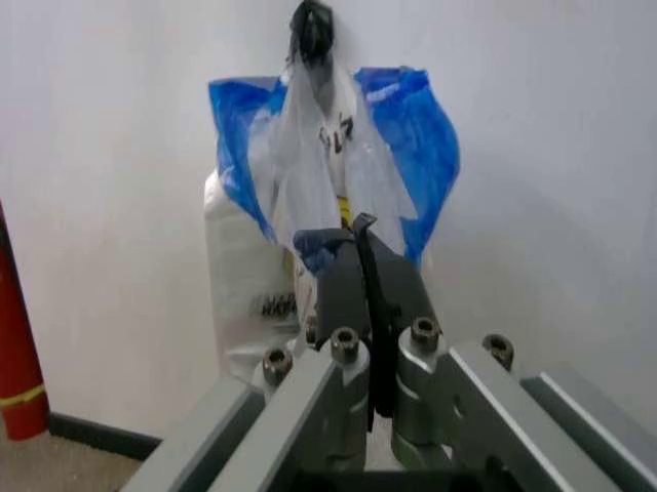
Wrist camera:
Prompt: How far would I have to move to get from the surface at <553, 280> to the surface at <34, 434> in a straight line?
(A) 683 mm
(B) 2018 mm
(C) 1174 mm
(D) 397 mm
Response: C

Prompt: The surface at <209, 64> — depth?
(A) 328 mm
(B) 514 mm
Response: B

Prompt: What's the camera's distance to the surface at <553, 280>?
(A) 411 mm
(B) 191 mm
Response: A

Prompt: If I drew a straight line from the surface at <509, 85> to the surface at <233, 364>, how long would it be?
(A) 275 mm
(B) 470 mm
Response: B

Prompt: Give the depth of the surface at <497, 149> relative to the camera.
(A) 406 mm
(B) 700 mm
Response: A

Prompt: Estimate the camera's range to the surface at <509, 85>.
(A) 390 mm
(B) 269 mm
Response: A

